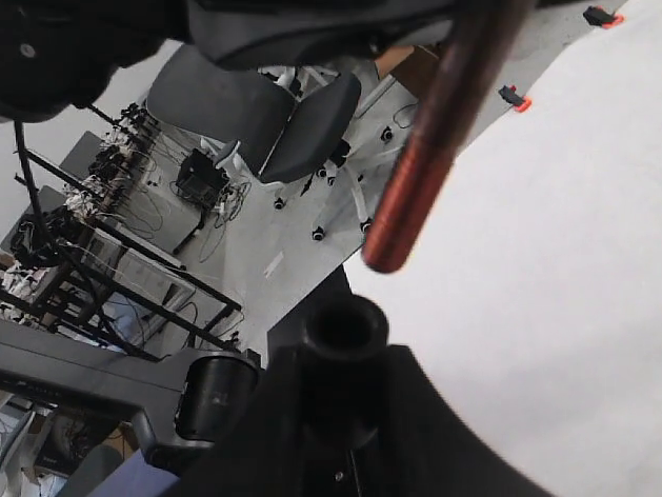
Work out how far the black sleeve near column 346, row 330 is from the camera's viewpoint.
About 11 cm from the camera.
If you measured straight from the black sleeve near column 346, row 330 to the surface at column 286, row 331 with a ruler, what would you get?
Looks like 63 cm.
between the surface at column 528, row 164 and the surface at column 325, row 201 which is further from camera
The surface at column 325, row 201 is farther.
If I'm looking through this camera, how far away is the surface at column 240, row 273?
The surface at column 240, row 273 sits about 304 cm away.
Who's farther from the camera here, the surface at column 280, row 142 or the surface at column 286, row 331?
The surface at column 280, row 142 is further.
Between the surface at column 369, row 161 and the surface at column 302, row 210, how far is it?
roughly 55 cm
Tell me if the surface at column 369, row 161 is nearer to the camera than 200 cm. True or false?
False
Say whether the surface at column 302, row 210 is located less than 500 cm from the camera that shot this. True or false?
True
